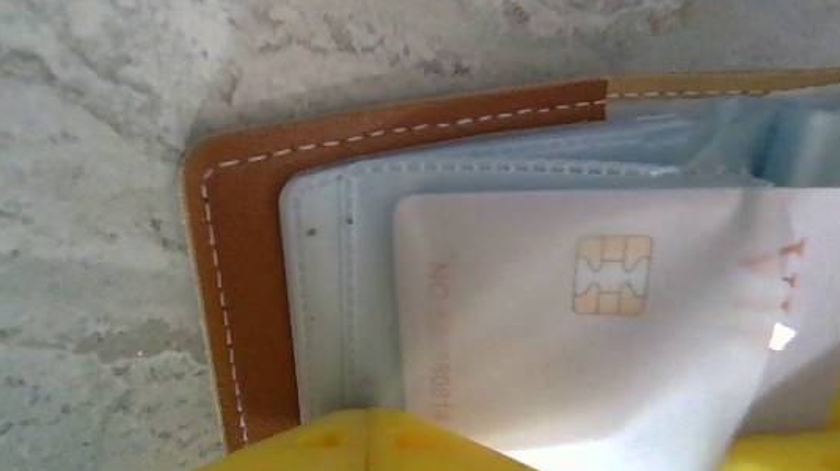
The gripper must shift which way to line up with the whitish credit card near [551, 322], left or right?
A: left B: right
B
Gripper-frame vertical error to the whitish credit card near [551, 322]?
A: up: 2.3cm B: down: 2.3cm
A
